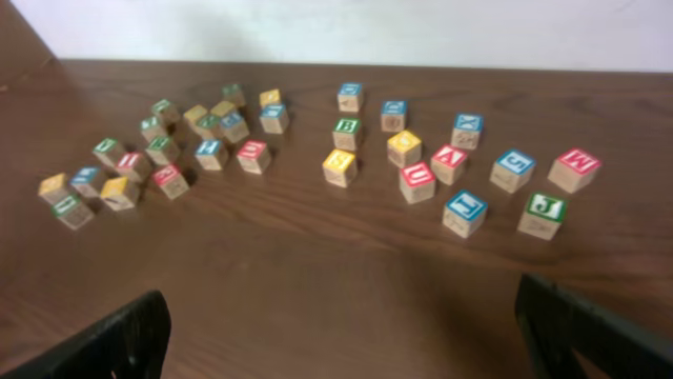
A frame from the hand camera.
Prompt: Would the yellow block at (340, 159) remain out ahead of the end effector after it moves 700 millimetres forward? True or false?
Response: False.

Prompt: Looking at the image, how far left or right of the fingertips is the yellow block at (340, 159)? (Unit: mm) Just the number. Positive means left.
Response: -7

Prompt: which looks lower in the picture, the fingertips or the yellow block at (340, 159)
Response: The fingertips.

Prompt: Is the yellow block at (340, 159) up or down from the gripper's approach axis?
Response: down

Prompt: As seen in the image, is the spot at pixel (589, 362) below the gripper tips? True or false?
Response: True.

